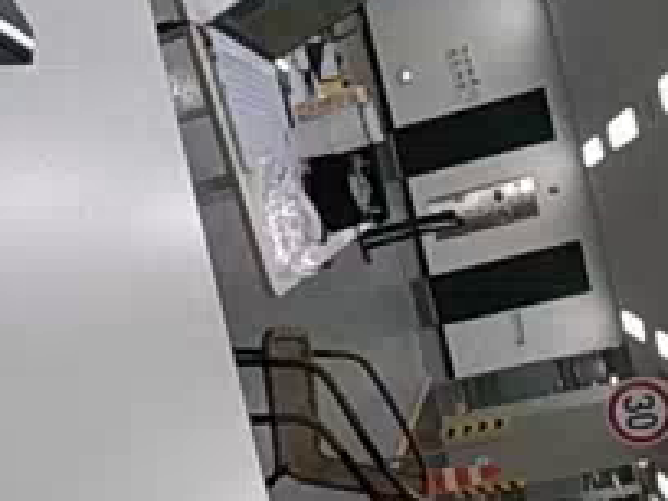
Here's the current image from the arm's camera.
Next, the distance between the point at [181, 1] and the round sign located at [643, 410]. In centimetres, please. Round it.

434 cm

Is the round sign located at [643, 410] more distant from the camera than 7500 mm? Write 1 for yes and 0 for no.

0

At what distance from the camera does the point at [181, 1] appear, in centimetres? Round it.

113 cm

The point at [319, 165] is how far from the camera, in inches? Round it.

64 in

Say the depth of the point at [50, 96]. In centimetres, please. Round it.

50 cm

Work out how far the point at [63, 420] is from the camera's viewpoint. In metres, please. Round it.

0.43 m

